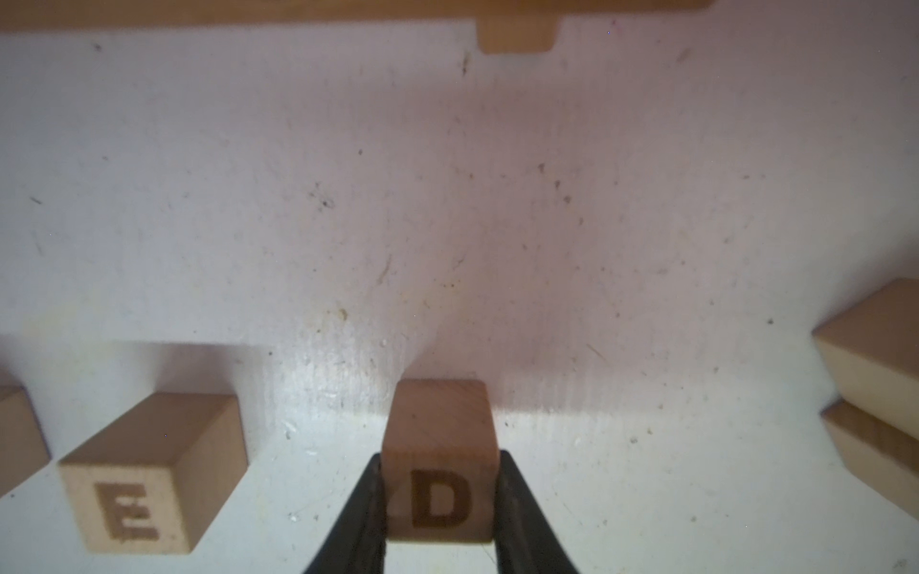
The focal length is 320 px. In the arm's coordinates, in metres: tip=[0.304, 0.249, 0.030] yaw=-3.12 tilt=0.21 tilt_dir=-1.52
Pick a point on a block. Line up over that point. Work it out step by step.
Block: at (151, 477)
Spot straight below the gripper: (448, 470)
Offset right in the picture: about -0.080 m
Offset up in the picture: about 0.005 m (measured parallel to the ground, though from here the point appears below the landing spot)
Picture right, in the arm's axes = (cos(yaw), sin(yaw)) = (cos(-3.12), sin(-3.12)) = (-1.000, -0.022)
Picture up, in the arm's axes = (-sin(yaw), cos(yaw)) = (0.022, -1.000)
Move = offset right * picture right + offset up * picture up = -0.080 * (-1.000, -0.022) + 0.005 * (0.022, -1.000) = (0.080, -0.003) m
Goal = tip + move = (0.304, 0.249) + (0.080, -0.003) = (0.384, 0.246) m
Distance to move = sqrt(0.080^2 + (-0.003)^2) = 0.080 m
Lined up before moving (within 0.02 m)? 0.080 >= 0.02, so no
